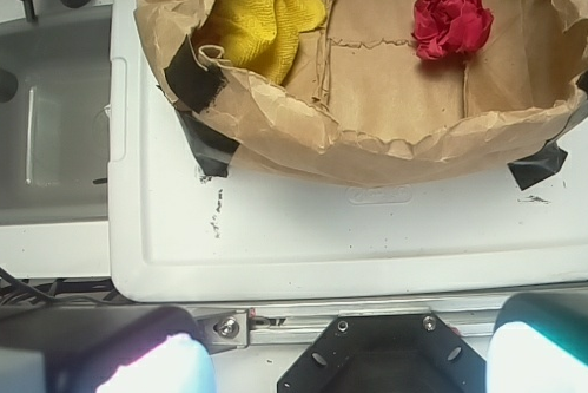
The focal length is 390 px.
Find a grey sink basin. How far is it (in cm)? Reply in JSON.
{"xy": [37, 130], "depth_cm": 32.5}
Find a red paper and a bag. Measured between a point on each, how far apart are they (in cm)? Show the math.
Red paper: at (451, 18), depth ≈ 25.7 cm
Bag: at (367, 139), depth ≈ 16.4 cm
Offset in the image plane ≈ 11.5 cm
Depth offset = 25.7 - 16.4 = 9.3 cm
Total distance = sqrt(offset in the image plane^2 + depth offset^2) = sqrt(11.5^2 + 9.3^2) = 14.8 cm
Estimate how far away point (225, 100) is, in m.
0.176
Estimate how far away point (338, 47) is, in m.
0.299
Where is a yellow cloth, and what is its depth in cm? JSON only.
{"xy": [264, 20], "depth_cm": 25.5}
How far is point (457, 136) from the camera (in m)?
0.166
